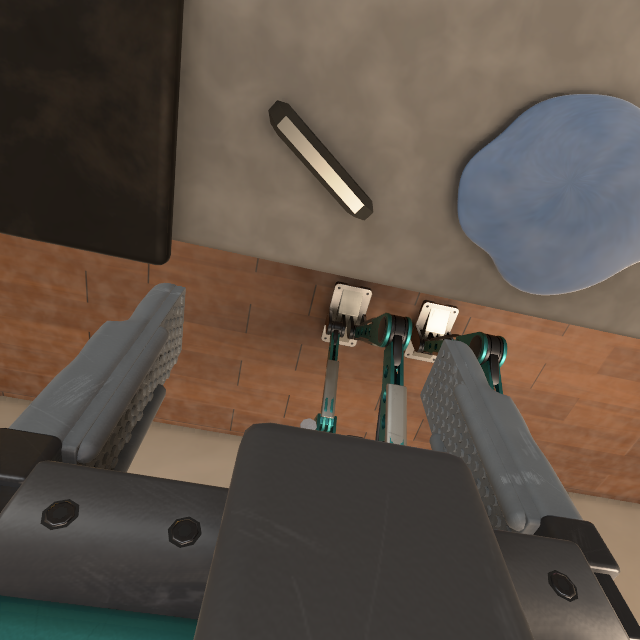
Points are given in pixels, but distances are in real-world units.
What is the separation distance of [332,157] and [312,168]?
0.021 m

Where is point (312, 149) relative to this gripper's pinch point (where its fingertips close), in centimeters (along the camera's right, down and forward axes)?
(-0.4, -16.3, 22.1)

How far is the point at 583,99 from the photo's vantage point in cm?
37.5

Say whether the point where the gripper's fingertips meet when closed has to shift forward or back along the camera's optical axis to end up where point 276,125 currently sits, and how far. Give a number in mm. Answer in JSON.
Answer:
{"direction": "forward", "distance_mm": 213}

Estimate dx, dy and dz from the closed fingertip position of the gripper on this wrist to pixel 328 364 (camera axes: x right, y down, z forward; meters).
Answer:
(0.027, 0.113, 0.989)

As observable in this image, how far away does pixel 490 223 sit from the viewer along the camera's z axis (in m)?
0.426

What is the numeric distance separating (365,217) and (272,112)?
0.428 ft

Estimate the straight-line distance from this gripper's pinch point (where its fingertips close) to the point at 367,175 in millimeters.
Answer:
309

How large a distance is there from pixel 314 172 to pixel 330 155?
0.021 metres

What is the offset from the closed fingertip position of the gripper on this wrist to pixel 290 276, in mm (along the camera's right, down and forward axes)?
(-85, -140, 1100)

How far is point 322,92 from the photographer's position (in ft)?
1.262

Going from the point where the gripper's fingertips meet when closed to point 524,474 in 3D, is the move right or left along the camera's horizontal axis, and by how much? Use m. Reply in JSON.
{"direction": "right", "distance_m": 0.053}

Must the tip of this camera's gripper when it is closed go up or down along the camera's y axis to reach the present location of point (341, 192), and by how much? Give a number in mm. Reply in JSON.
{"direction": "up", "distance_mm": 130}

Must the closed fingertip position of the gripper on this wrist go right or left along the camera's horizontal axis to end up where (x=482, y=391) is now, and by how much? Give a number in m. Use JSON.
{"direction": "right", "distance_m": 0.053}

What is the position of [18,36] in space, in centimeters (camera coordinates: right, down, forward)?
(-24.7, -23.2, 34.2)

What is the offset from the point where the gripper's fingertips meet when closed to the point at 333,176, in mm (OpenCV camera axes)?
(16, -142, 231)

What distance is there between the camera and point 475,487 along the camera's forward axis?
2.11 inches

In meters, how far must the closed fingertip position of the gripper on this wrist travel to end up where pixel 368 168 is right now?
0.309

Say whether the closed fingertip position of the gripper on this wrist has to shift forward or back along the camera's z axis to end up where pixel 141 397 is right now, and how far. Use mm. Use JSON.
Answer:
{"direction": "back", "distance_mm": 42}

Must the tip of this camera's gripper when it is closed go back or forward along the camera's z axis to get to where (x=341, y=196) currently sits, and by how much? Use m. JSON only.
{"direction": "forward", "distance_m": 0.239}
